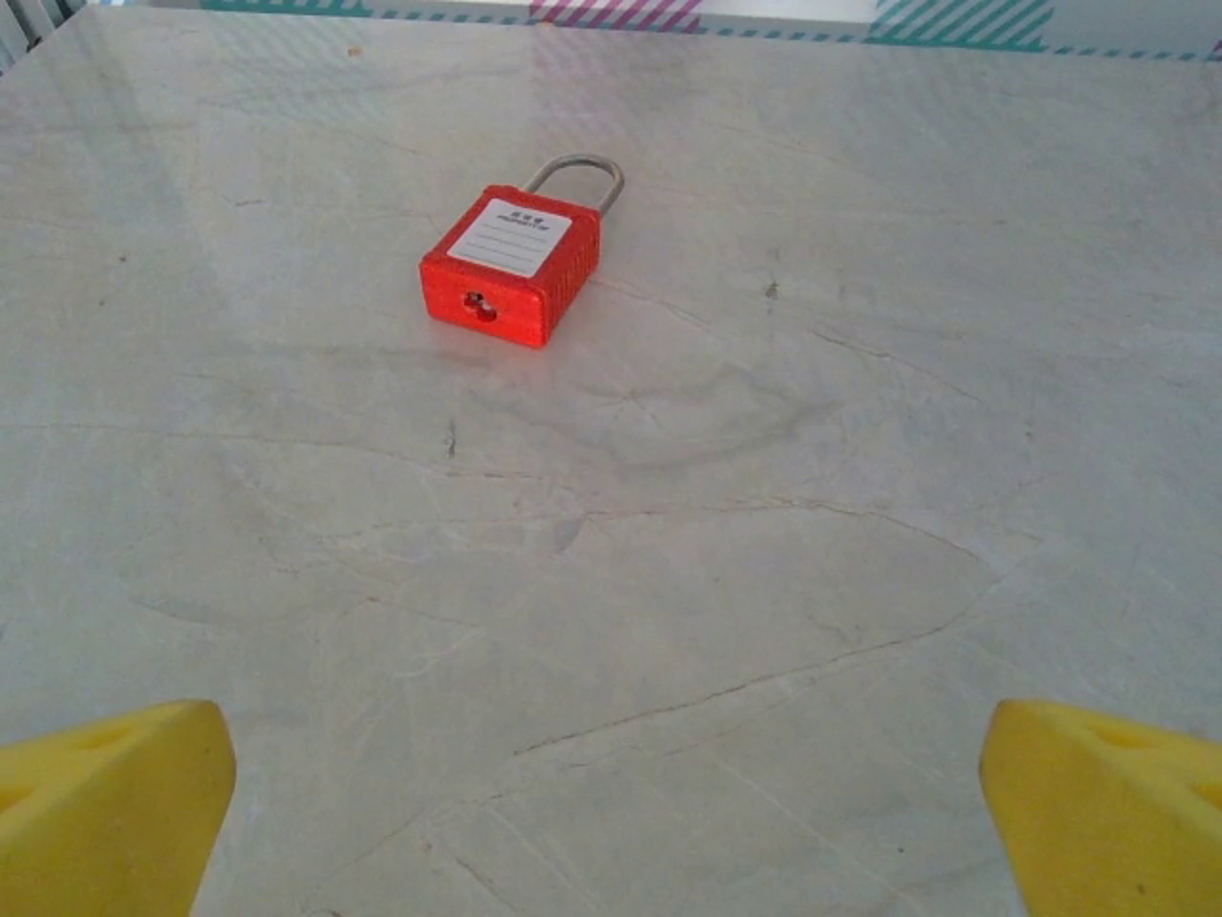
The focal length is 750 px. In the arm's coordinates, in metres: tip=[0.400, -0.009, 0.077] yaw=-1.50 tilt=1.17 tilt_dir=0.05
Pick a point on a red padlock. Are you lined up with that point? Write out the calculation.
Red padlock: pixel (510, 264)
Spot straight below the gripper: (591, 861)
Gap right in the image ~ -0.024 m
Gap up in the image ~ 0.147 m
Image right, in the arm's axes = (cos(yaw), sin(yaw)) = (cos(-1.50), sin(-1.50)) = (0.071, -0.997)
Image up, in the arm's axes = (-sin(yaw), cos(yaw)) = (0.997, 0.071)
Move = gap right * image right + gap up * image up = -0.024 * (0.071, -0.997) + 0.147 * (0.997, 0.071) = (0.145, 0.034) m
Goal = tip + move = (0.400, -0.009) + (0.145, 0.034) = (0.545, 0.025) m
Distance to move = sqrt(0.145**2 + 0.034**2) = 0.149 m
Lined up (within 0.02 m)? 0.149 >= 0.02, so no
